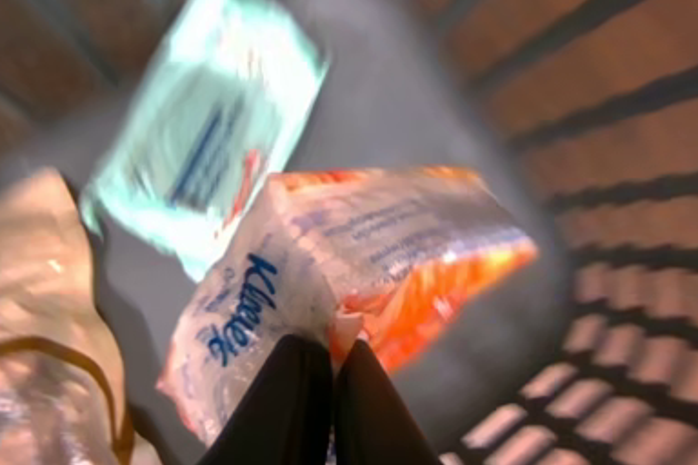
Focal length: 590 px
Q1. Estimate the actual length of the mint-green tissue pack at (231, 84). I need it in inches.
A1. Somewhere around 4.8 in.

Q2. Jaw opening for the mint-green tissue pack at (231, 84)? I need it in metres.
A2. Looks like 0.072 m.

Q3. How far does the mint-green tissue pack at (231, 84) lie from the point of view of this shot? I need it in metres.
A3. 0.261 m.

